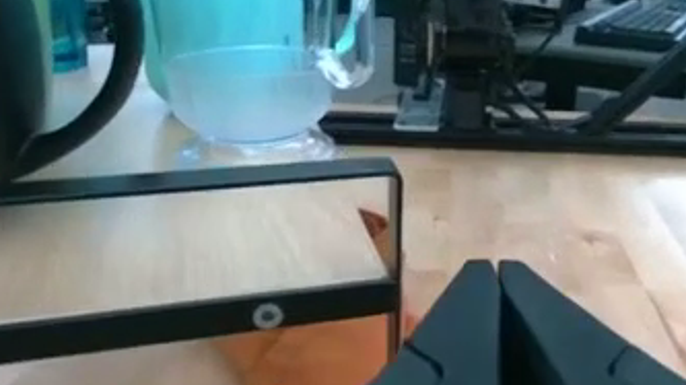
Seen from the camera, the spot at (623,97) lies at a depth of 714 millimeters.
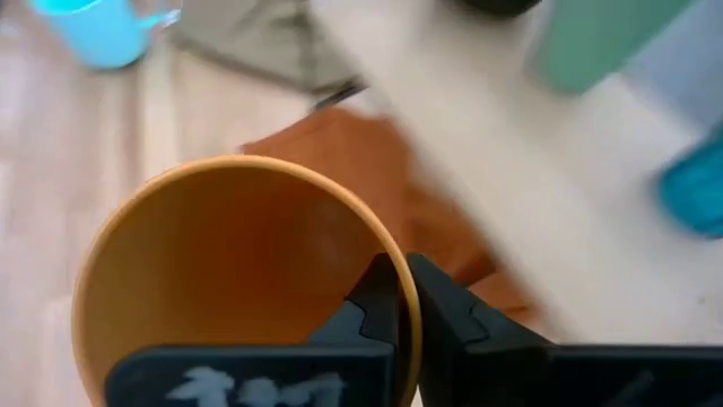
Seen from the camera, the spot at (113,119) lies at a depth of 434 millimeters.
